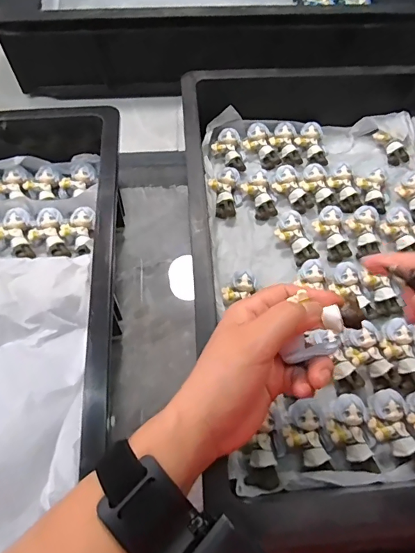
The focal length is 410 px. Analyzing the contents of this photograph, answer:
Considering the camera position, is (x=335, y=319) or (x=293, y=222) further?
(x=293, y=222)

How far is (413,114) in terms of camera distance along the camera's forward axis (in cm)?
51.6

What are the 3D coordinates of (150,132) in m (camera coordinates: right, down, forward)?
(-0.081, -0.207, 0.568)

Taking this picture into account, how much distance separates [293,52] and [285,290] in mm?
427

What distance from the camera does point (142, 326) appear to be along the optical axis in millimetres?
423

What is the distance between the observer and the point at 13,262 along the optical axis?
408 mm

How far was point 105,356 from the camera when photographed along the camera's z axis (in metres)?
0.312

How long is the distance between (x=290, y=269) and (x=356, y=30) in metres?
0.366

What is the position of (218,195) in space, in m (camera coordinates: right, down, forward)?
(0.013, -0.096, 0.468)

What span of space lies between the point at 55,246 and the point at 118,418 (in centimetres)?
18.6

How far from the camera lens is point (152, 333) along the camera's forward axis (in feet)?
1.388

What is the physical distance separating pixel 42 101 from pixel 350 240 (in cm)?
47.7

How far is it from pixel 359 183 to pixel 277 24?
247 millimetres

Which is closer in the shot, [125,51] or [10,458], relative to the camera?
[10,458]

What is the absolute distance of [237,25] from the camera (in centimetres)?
52.2

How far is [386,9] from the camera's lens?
50.7 centimetres

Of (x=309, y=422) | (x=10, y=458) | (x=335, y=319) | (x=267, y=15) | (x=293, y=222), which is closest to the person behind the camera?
(x=335, y=319)

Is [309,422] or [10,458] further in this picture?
[309,422]

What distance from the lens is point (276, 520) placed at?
258mm

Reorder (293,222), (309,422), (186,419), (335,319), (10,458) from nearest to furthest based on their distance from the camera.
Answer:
(186,419)
(335,319)
(10,458)
(309,422)
(293,222)

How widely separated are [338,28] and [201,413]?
0.545 metres

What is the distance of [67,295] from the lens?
1.281 feet

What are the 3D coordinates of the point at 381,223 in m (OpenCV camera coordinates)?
(0.205, -0.063, 0.464)
